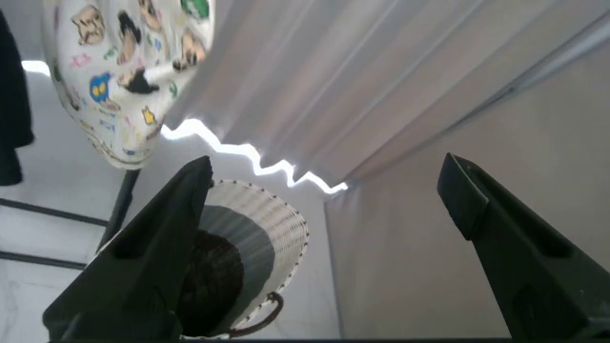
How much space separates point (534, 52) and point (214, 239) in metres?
1.353

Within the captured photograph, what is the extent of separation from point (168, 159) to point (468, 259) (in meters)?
1.182

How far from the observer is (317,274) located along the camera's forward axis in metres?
1.400

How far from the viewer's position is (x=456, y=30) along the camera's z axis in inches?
43.73

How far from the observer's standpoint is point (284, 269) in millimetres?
858

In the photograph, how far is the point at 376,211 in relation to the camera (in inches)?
57.10

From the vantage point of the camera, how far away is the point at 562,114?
98.9 cm

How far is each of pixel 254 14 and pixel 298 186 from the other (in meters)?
0.836

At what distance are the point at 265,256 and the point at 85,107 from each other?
2.288ft

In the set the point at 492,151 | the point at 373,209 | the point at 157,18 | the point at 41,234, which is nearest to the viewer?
the point at 157,18

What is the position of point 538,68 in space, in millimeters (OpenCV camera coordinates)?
(849, -376, 1102)

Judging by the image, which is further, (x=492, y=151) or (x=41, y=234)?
(x=492, y=151)

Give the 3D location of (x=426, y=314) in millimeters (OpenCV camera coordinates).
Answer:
(438, 513, 1097)

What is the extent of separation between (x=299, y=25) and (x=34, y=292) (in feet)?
3.676

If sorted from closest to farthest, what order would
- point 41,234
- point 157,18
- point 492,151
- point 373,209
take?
point 157,18, point 41,234, point 492,151, point 373,209

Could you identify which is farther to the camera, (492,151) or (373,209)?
(373,209)

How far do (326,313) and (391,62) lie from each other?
107.9 cm

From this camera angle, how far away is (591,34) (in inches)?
38.91

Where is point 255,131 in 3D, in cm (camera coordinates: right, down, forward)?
(-22.6, -18.8, 144.7)

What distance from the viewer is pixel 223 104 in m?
1.296

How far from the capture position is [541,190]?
956mm

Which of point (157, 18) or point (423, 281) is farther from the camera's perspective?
point (423, 281)

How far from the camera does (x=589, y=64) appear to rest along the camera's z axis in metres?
0.983
